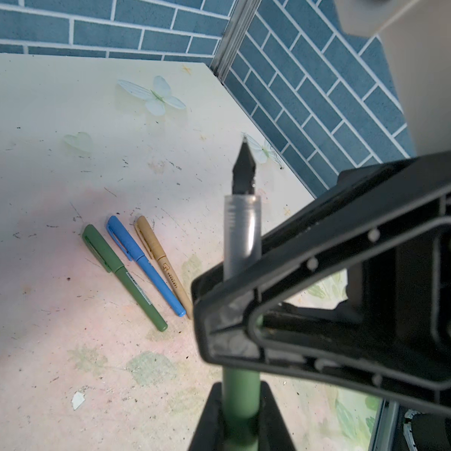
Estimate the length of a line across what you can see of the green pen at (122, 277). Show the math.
Real span ≈ 13.5 cm
Edge pixels: (84, 228), (164, 330)
Apparent span = √((164 - 84)² + (330 - 228)²) = 130 px
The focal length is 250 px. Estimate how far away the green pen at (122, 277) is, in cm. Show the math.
Distance from the camera = focal length · real span / apparent span = 250 · 13.5 / 130 = 26.0 cm
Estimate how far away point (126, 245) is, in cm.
29.0
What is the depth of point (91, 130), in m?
0.345
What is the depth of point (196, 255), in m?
0.343
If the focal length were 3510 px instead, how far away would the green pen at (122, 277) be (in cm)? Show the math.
Distance from the camera = focal length · real span / apparent span = 3510 · 13.5 / 130 = 364.5 cm
